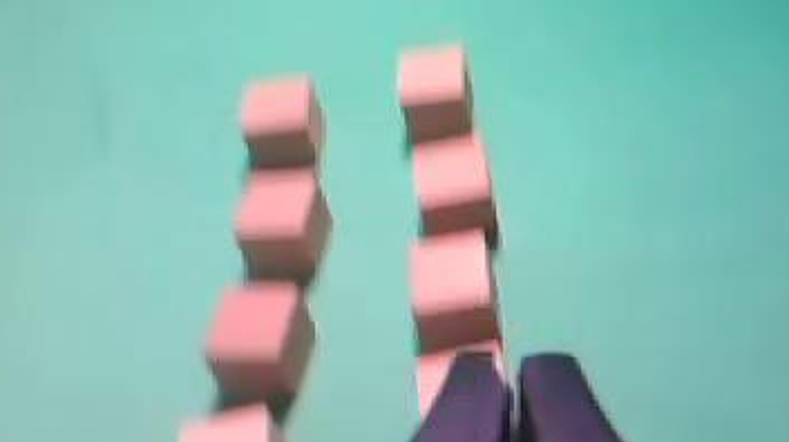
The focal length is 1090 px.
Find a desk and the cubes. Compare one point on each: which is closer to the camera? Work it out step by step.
Desk: at (734, 188), depth ≈ 47.0 cm
Cubes: at (260, 335), depth ≈ 40.4 cm
Compare the depths: 40.4 < 47.0
Answer: cubes
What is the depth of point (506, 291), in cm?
44.7
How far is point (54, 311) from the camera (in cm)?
46.0
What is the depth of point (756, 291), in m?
0.426
